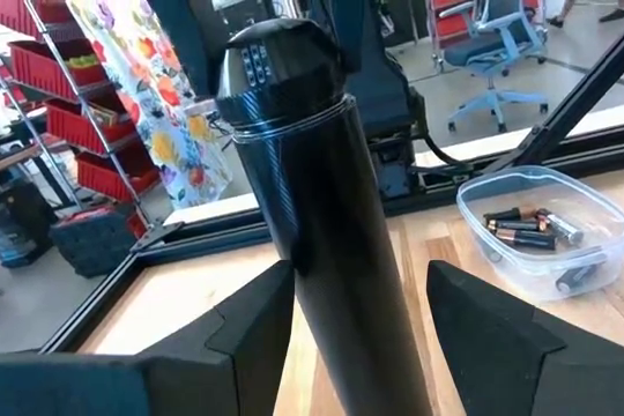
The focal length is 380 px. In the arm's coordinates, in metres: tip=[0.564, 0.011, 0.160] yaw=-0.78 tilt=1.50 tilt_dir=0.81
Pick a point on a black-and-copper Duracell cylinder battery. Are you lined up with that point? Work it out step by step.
Black-and-copper Duracell cylinder battery: pixel (565, 230)
Going straight down, the gripper lands at: (398, 382)
Offset right in the picture ≈ 0.157 m
Offset up in the picture ≈ 0.187 m
Picture right, in the arm's axes = (cos(yaw), sin(yaw)) = (cos(-0.78), sin(-0.78)) = (0.711, -0.703)
Picture up, in the arm's axes = (-sin(yaw), cos(yaw)) = (0.703, 0.711)
Move = offset right * picture right + offset up * picture up = 0.157 * (0.711, -0.703) + 0.187 * (0.703, 0.711) = (0.243, 0.023) m
Goal = tip + move = (0.564, 0.011) + (0.243, 0.023) = (0.807, 0.034) m
Length of the move = sqrt(0.243^2 + 0.023^2) = 0.244 m
Lined up (within 0.02 m)? 0.244 >= 0.02, so no
